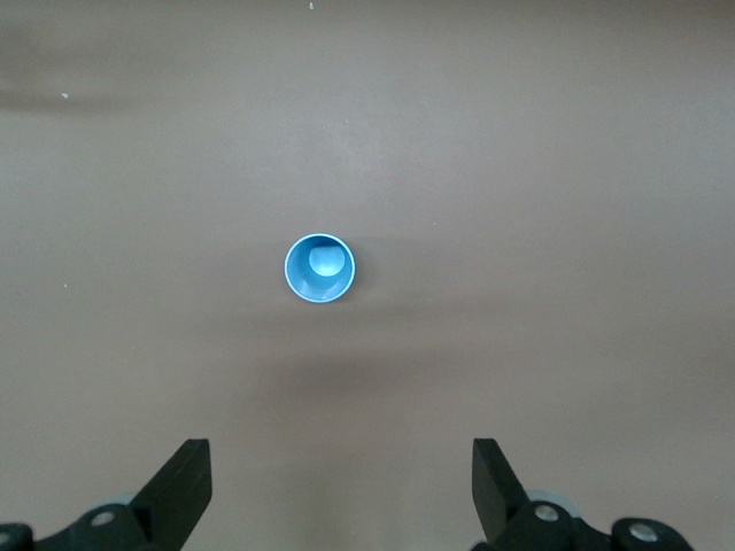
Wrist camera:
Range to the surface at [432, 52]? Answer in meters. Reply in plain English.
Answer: It's roughly 0.56 m from the lens.
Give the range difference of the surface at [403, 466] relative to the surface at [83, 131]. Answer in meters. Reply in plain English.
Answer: Just about 0.10 m.
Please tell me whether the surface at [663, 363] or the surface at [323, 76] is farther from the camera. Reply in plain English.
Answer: It's the surface at [663, 363].
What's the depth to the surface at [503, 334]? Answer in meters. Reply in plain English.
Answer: Close to 0.63 m.
